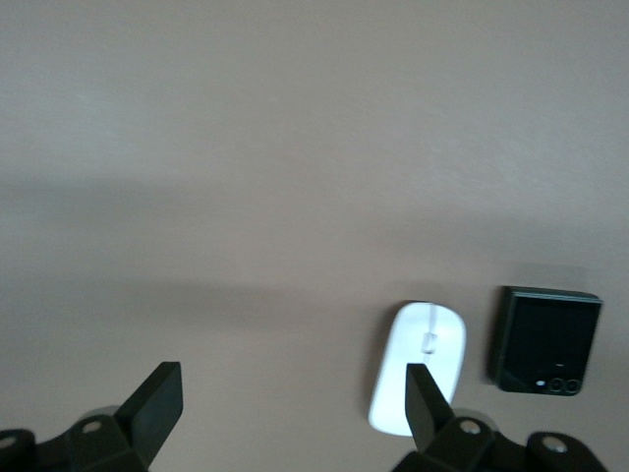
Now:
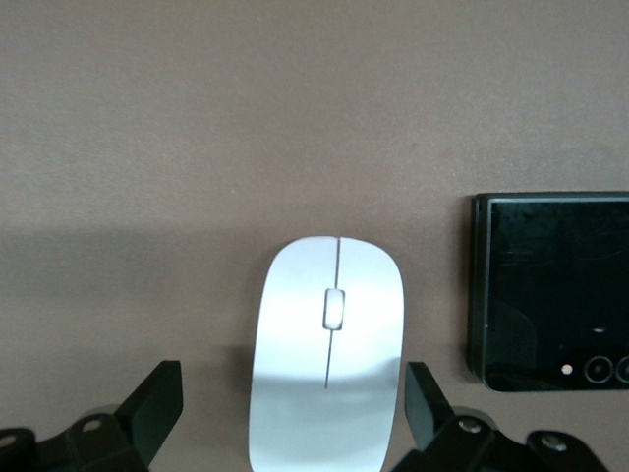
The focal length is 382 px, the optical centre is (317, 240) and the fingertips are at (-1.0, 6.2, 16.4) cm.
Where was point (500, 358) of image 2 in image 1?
[507, 374]
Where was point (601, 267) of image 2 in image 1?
[566, 333]
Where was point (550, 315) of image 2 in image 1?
[536, 355]
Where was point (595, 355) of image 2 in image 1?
[555, 377]
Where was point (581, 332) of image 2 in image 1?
[550, 365]
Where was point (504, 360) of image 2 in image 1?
[508, 375]
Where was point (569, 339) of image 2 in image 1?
[543, 368]
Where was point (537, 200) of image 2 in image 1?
[539, 296]
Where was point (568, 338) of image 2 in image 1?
[543, 367]
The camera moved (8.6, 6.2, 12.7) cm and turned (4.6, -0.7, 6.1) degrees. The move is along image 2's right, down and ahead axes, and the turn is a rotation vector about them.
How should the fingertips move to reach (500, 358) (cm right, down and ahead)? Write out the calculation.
Match in image 1: (507, 374)
Lens distortion: small
Corrected for the turn = (507, 374) rotated by (-4.6, 0.7, -6.1) degrees = (534, 388)
Disparity in x = 534 - 500 = 34 px
Pixels from centre = 534 - 317 = 217 px
Depth = (focal length × move right - pixels from centre × move ahead) / disparity = (382 × 8.6 - 217 × 12.7) / 34 = (3285.2 - 2755.9) / 34 = 529.3 / 34 = 15.6 cm
Right of the camera = (x - centre x) × depth / focal length = (500 - 317) × 15.6 / 382 = 7.5 cm
Down from the camera = (y - centre y) × depth / focal length = (358 - 240) × 15.6 / 382 = 4.8 cm
From the fingertips = (right, down, depth) - fingertips = (7.5, 4.8, 15.6) - (-1.0, 6.2, 16.4) = (8.5, -1.4, -0.8) cm
Is that point where the fingertips would close? no
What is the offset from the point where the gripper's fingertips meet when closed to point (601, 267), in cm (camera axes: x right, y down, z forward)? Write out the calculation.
Match in image 1: (566, 333)
Lens distortion: small
Corrected for the turn = (566, 333) rotated by (-4.6, 0.7, -6.1) degrees = (588, 339)
Disparity in y = 339 - 267 = 72 px
Pixels from centre = 339 - 240 = 99 px
Depth = (focal length × move down - pixels from centre × move ahead) / disparity = (382 × 6.2 - 99 × 12.7) / 72 = (2368.4 - 1257.3) / 72 = 1111.1 / 72 = 15.4 cm
Right of the camera ≈ 11.6 cm
Down from the camera ≈ 1.1 cm
From the fingertips = (right, down, depth) - fingertips = (11.6, 1.1, 15.4) - (-1.0, 6.2, 16.4) = (12.6, -5.1, -1.0) cm
Is that point where the fingertips would close? no
